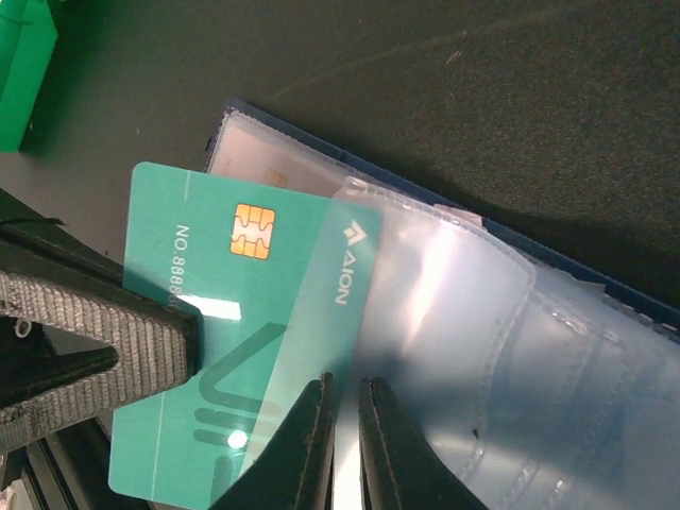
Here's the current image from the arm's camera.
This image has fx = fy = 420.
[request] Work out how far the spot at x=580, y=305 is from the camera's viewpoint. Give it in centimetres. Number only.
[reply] 7.3
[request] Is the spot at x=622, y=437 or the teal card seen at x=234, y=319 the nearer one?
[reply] spot at x=622, y=437
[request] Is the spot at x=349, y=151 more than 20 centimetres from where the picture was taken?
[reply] No.
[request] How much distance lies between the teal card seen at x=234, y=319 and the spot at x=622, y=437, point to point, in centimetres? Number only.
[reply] 7.9
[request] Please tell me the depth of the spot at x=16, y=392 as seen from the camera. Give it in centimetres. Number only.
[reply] 9.1
